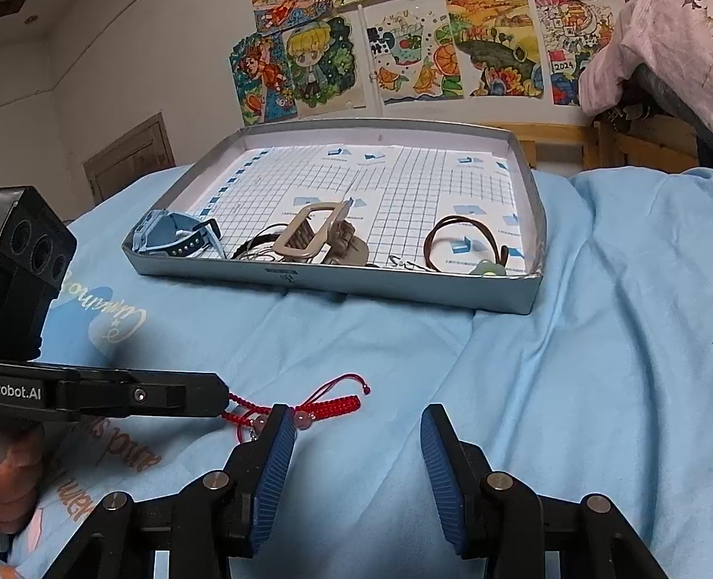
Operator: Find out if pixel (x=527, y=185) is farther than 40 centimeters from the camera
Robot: No.
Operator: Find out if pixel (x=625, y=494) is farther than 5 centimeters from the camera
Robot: Yes.
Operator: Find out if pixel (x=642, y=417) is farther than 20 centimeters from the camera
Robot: No.
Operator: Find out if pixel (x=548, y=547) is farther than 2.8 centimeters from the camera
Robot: Yes.
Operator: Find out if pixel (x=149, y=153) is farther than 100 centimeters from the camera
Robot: Yes.
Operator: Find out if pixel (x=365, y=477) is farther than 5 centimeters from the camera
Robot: Yes.
